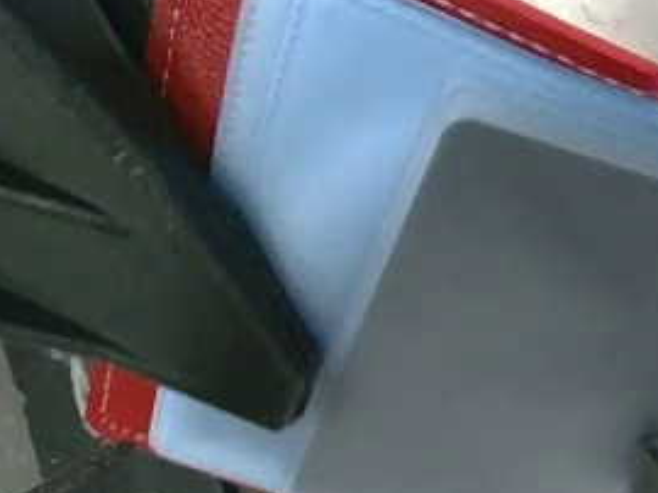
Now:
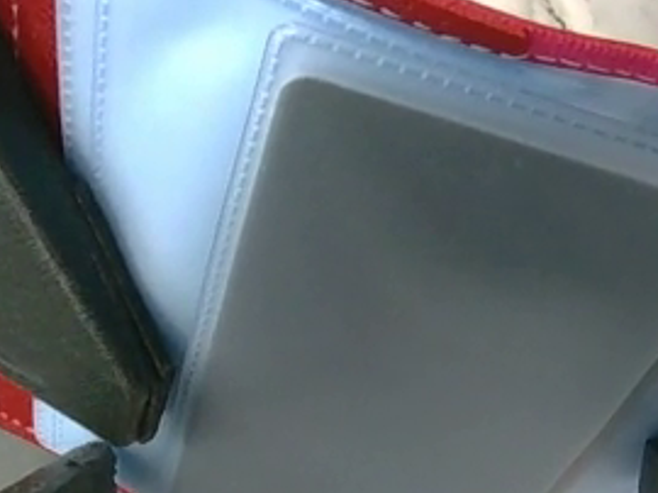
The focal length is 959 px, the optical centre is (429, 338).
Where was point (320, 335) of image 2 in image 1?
[429, 325]
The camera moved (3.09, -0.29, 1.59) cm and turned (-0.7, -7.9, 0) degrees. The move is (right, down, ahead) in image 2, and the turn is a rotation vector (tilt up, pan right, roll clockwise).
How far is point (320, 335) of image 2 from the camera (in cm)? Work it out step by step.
Match in image 1: (429, 325)
Lens distortion: small
Without the rotation = (429, 325) rotated by (0.7, 7.9, 0) degrees = (562, 313)
Parallax in x = 562 - 320 = 242 px
Pixels from centre = 562 - 429 = 133 px
Depth = (focal length · move right - pixels from centre · move ahead) / parallax = (959 · 3.09 - 133 · 1.59) / 242 = (2963.31 - 211.47) / 242 = 2751.84 / 242 = 11.4 cm
